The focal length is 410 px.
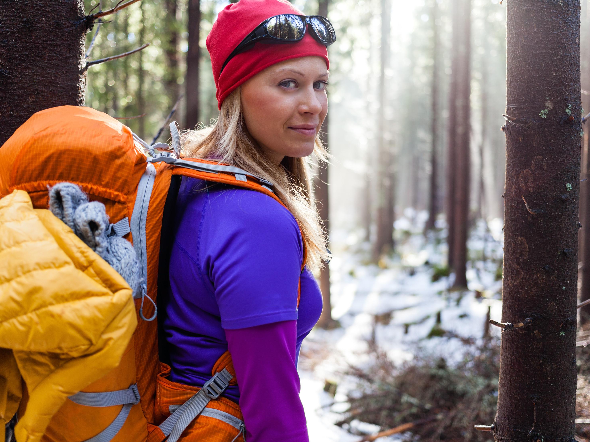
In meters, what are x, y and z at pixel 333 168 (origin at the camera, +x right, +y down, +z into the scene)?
(3.80, -5.17, 40.29)

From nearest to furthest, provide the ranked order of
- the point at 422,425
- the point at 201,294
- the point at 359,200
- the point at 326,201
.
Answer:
1. the point at 201,294
2. the point at 422,425
3. the point at 326,201
4. the point at 359,200

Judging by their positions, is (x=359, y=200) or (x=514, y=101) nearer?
(x=514, y=101)

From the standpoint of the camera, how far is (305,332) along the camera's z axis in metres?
1.69

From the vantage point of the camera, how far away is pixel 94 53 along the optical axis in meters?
9.79

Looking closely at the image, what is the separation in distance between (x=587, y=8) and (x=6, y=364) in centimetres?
940

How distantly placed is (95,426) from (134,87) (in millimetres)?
15709

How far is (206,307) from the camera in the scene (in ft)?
4.68

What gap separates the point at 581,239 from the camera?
830 centimetres

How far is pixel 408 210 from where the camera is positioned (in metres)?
41.9

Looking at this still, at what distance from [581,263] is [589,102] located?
3.08m

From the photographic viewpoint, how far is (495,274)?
41.5 feet

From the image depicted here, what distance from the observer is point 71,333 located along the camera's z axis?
102 centimetres

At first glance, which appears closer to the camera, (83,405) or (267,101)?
(83,405)

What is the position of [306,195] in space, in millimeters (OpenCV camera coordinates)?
(67, -142, 2241)

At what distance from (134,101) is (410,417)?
1123 centimetres

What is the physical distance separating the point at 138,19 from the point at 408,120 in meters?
26.9

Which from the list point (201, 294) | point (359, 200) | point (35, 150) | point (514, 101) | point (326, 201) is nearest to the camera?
point (35, 150)

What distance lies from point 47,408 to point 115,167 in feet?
2.29

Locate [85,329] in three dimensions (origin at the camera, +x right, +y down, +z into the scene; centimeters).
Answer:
(-52, 27, 103)

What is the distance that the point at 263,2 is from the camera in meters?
1.75

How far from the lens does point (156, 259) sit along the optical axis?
143cm

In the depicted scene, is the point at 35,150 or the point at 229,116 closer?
the point at 35,150
